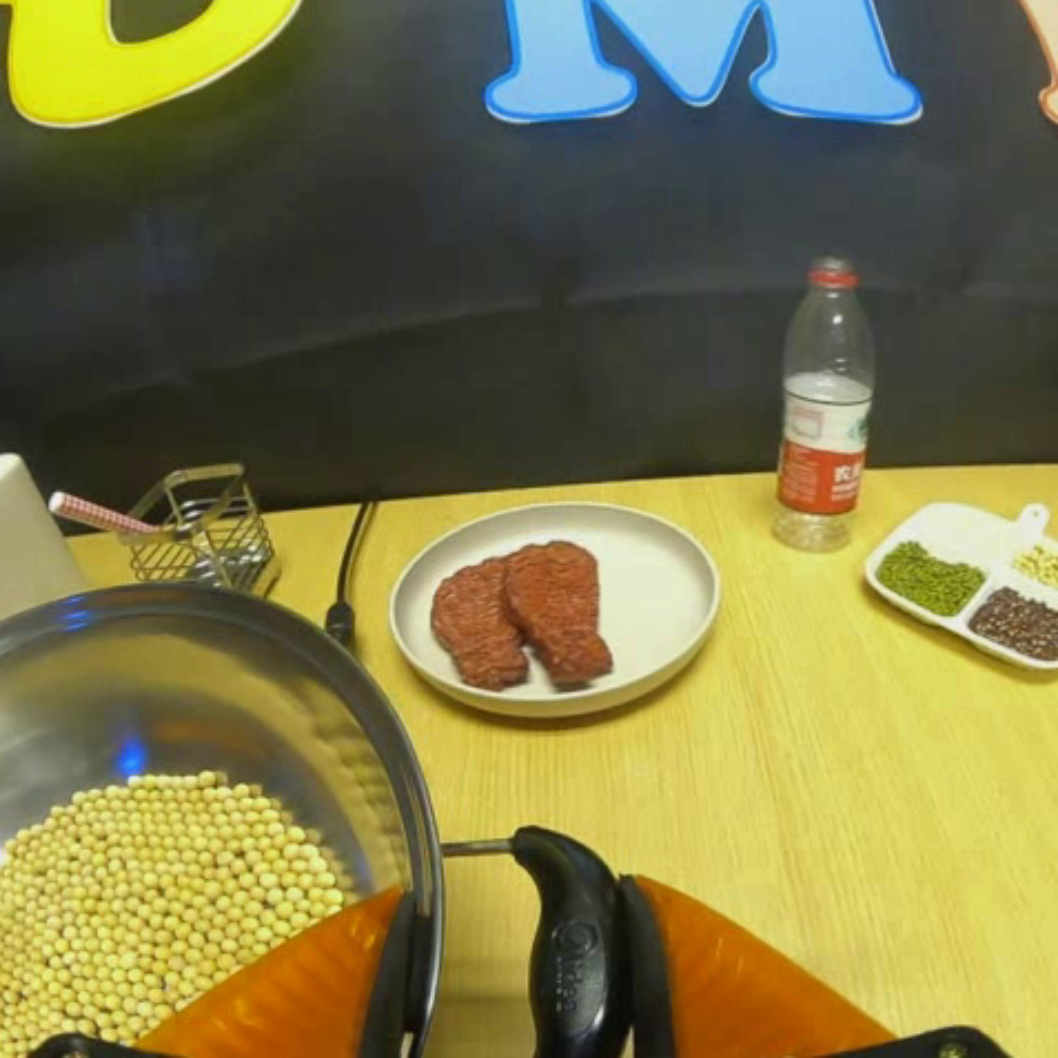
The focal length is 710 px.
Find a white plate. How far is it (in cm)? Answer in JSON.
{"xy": [657, 564], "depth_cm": 47.1}
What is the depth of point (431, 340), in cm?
52.5
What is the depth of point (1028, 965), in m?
0.199
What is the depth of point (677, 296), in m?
0.494
